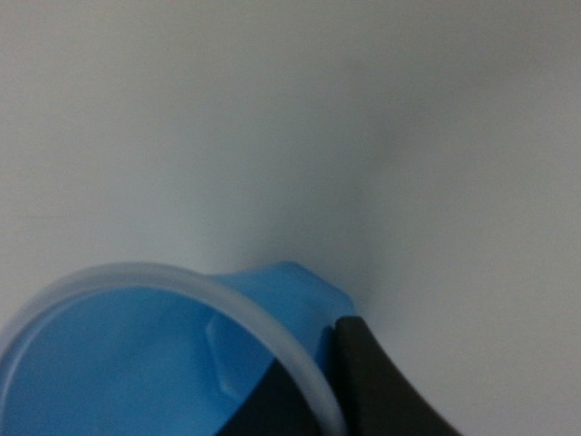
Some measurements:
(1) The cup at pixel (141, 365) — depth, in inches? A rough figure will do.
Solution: I'd estimate 6 in.
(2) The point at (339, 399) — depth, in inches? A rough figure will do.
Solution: I'd estimate 4 in.
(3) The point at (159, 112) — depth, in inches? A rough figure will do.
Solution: I'd estimate 6 in.
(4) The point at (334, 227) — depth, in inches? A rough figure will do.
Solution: I'd estimate 6 in.
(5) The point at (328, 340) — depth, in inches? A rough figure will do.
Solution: I'd estimate 5 in.
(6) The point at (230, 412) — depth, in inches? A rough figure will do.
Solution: I'd estimate 7 in.
